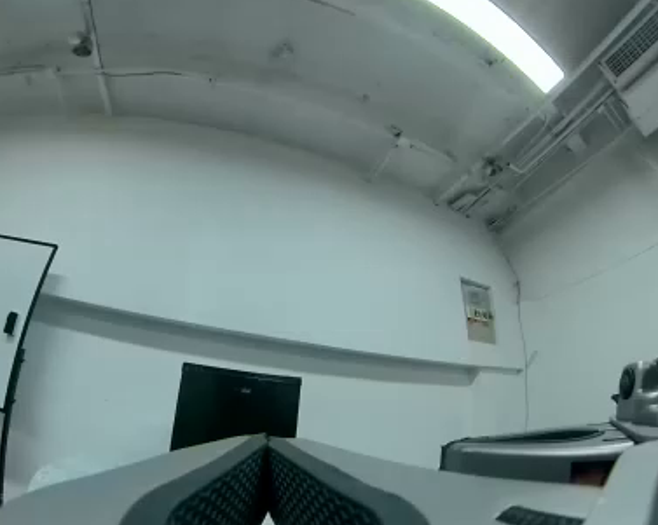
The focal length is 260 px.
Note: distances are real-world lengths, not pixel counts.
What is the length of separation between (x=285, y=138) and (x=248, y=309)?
4.728 ft

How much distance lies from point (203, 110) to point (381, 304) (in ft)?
6.348

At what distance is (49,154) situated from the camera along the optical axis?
48.04 inches

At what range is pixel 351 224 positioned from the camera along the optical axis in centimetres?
197.3

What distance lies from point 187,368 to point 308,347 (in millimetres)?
936

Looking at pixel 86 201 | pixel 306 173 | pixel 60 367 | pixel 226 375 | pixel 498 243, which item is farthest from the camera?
pixel 498 243

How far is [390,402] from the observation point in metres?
1.632

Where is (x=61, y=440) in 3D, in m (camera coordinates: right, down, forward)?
(-1.341, 0.892, 0.714)

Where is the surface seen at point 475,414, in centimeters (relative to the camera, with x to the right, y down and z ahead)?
(128.1, 120.2, 191.1)

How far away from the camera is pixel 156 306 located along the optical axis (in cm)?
115.3

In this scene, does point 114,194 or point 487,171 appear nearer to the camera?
point 114,194

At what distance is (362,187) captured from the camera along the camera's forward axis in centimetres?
222.4

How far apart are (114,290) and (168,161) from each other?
3.263 ft

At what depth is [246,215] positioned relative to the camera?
1632 millimetres

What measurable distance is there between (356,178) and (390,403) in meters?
1.762

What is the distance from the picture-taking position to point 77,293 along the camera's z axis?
3.234ft

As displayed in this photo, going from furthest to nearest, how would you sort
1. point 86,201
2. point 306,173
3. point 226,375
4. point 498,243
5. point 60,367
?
point 498,243 → point 306,173 → point 86,201 → point 60,367 → point 226,375

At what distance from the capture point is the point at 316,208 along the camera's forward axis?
6.229 feet

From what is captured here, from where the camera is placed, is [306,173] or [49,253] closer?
[49,253]

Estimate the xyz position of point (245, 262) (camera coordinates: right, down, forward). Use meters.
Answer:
(-0.483, -0.007, 1.480)

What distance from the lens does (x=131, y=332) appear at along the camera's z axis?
1.152m

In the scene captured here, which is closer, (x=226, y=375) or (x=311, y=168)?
(x=226, y=375)

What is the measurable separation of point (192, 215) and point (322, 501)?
167.7 cm
